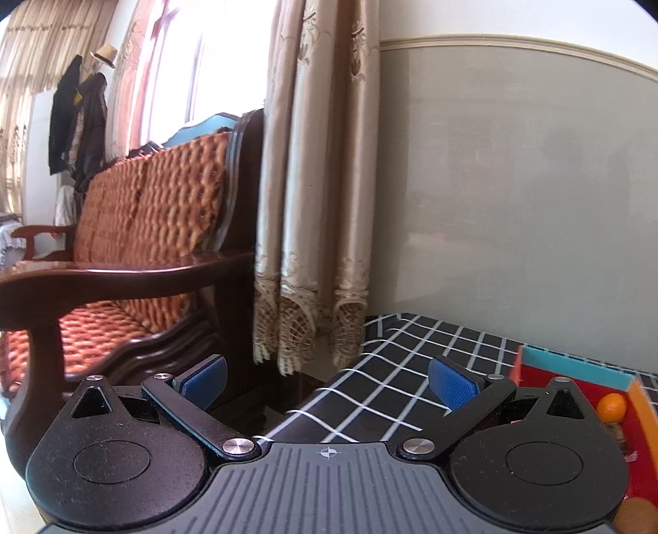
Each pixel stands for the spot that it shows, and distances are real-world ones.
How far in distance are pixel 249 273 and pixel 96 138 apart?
1708mm

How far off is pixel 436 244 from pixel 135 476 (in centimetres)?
56.0

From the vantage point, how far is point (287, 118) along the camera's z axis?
47.3 cm

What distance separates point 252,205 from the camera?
62.3cm

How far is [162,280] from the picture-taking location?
0.439 metres

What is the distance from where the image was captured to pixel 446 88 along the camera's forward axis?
1.515ft

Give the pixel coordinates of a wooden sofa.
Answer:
(144, 230)

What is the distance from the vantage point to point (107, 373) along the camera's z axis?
0.434 m

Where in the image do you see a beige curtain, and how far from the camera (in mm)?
(317, 185), 495 mm

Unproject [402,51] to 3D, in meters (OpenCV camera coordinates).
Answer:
(0.153, -0.479, 0.487)

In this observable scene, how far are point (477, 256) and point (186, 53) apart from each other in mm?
1504

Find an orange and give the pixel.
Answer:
(612, 407)

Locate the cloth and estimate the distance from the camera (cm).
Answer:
(411, 370), 35.3 cm

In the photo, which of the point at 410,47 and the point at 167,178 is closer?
the point at 410,47

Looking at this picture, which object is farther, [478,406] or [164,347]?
[164,347]

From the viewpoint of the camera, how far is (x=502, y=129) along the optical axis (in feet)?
1.395

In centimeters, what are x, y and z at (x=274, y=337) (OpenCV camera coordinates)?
(-10.1, 10.2, 56.4)

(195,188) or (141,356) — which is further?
(195,188)

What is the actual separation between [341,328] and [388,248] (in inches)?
7.17

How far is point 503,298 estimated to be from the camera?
1.581ft

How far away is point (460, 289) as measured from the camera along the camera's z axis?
52.6 centimetres
